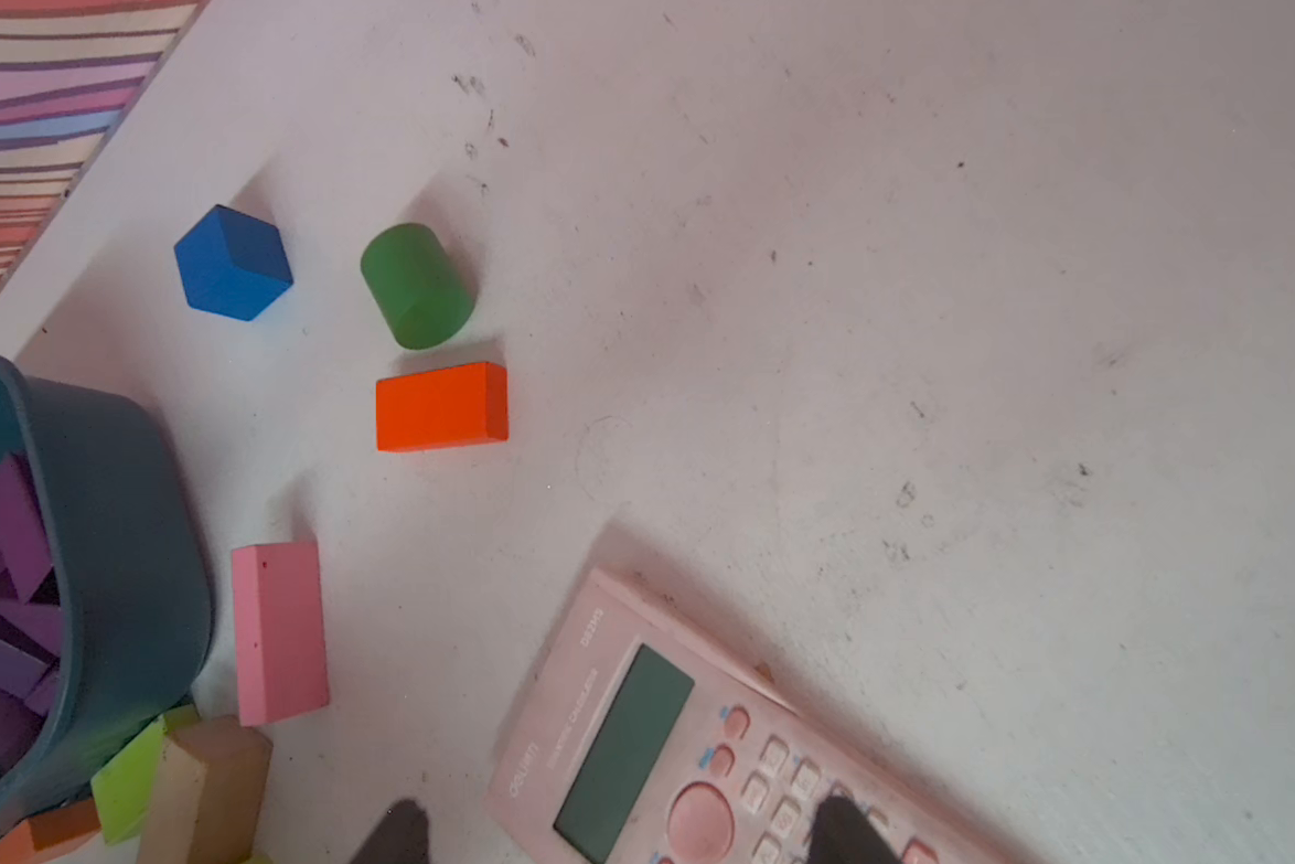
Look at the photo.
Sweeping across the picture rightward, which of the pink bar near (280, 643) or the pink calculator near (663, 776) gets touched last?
The pink calculator.
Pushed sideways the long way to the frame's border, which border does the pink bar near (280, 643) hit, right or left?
Right.
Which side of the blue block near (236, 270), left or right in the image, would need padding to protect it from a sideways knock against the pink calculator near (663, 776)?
Right.
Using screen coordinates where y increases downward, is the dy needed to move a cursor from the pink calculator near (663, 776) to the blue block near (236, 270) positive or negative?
Negative.
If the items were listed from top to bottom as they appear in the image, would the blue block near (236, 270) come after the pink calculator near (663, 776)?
No.
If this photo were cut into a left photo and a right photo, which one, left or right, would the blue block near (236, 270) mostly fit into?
Left.
